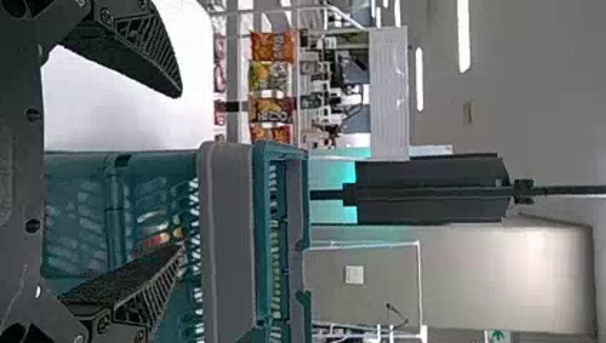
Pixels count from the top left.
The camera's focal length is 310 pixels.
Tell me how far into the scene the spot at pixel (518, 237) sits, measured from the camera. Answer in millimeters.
Looks like 2087 mm.
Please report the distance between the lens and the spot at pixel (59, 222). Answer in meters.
Estimated at 0.304 m.
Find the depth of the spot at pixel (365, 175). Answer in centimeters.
The spot at pixel (365, 175) sits about 154.6 cm away.
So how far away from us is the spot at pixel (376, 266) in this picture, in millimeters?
Roughly 2225 mm from the viewpoint.
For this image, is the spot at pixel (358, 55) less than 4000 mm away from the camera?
no
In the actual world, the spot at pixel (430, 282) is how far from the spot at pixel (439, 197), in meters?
Just about 1.020 m.
